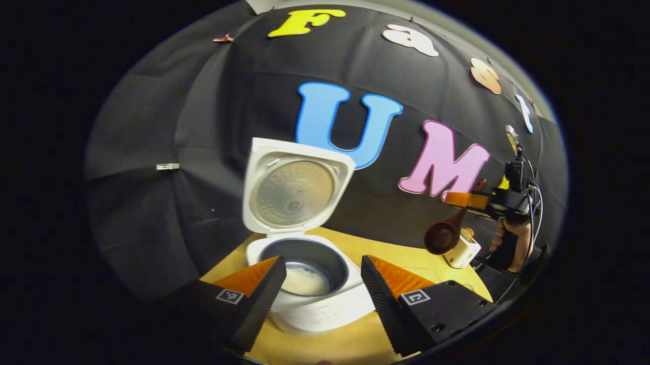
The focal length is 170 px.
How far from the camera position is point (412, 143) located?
45.0 cm

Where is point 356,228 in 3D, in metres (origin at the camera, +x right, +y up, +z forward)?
(0.136, -0.201, 0.670)

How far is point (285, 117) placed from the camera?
1.550 ft

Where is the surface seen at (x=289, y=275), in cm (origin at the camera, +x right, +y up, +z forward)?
(-9.0, -25.7, 35.4)

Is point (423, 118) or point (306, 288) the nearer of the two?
point (306, 288)

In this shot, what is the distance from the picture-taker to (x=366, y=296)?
0.690ft

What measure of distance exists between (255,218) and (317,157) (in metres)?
0.19

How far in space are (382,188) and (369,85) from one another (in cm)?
39.4

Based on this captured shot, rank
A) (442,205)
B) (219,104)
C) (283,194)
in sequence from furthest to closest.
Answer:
1. (442,205)
2. (219,104)
3. (283,194)

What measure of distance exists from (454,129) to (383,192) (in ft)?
1.23

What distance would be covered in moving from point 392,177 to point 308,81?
455mm

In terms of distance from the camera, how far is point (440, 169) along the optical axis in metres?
0.47

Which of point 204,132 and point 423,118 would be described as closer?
point 423,118

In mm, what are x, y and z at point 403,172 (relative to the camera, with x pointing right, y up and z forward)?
(266, 58, 502)

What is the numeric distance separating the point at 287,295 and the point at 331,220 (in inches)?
18.45

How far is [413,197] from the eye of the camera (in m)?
0.54

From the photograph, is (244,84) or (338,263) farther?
(244,84)

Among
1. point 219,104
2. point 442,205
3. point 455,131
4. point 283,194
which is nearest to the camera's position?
point 283,194

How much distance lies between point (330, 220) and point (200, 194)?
57.3cm

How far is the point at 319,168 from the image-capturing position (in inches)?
12.95

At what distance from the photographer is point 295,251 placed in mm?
385

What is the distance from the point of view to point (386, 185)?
0.54 m

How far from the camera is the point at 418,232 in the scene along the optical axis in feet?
2.05
